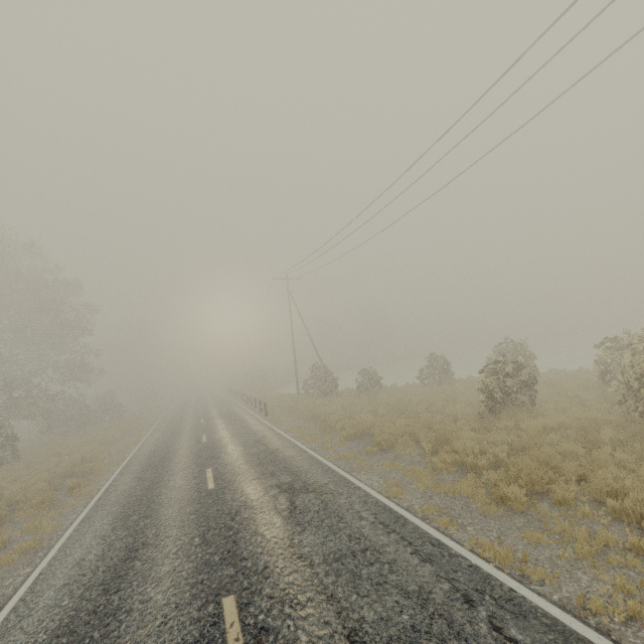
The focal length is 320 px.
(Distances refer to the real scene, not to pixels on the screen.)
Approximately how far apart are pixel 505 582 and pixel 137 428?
30378 mm

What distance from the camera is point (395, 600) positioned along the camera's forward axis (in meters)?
4.41

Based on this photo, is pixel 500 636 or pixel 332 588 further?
pixel 332 588

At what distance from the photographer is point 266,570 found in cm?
545

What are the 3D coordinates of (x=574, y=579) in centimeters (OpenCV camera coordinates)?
(359, 366, 458)

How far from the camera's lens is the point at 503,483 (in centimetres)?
692

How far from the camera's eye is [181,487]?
1025cm

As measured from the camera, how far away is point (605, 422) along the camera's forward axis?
10109 millimetres

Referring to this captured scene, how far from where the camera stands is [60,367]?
28.8m

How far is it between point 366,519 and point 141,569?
443 centimetres

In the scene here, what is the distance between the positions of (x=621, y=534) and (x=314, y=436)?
11329mm

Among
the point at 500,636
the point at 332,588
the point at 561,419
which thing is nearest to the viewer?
the point at 500,636

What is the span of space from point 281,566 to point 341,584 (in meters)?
1.20

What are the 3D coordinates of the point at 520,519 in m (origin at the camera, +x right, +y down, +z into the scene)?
(3.80, 3.79, 6.16)

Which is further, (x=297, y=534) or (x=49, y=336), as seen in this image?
(x=49, y=336)

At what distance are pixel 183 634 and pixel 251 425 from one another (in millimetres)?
15397

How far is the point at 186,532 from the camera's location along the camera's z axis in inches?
284

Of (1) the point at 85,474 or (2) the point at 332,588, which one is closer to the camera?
(2) the point at 332,588

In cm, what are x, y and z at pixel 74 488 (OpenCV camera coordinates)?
(-978, 659, 1274)

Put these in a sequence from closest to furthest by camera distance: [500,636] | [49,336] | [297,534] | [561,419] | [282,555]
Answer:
[500,636] < [282,555] < [297,534] < [561,419] < [49,336]

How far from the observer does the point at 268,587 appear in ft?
16.5
